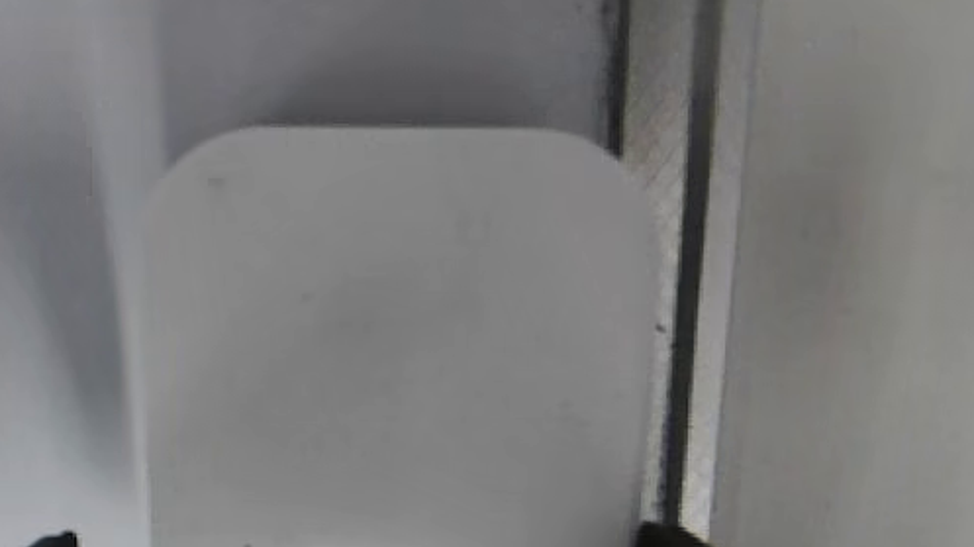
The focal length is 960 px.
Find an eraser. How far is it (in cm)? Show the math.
Position in the image: (387, 389)
Opposite edges: (151, 513), (637, 513)
Span in the image = 637 - 151 = 486 px
True span ≈ 6.4 cm
Depth = focal length * true span / span in the image = 960 * 6.4 / 486 = 12.6 cm
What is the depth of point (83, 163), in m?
0.143
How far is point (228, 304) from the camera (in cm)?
12.0
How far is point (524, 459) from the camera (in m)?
0.124
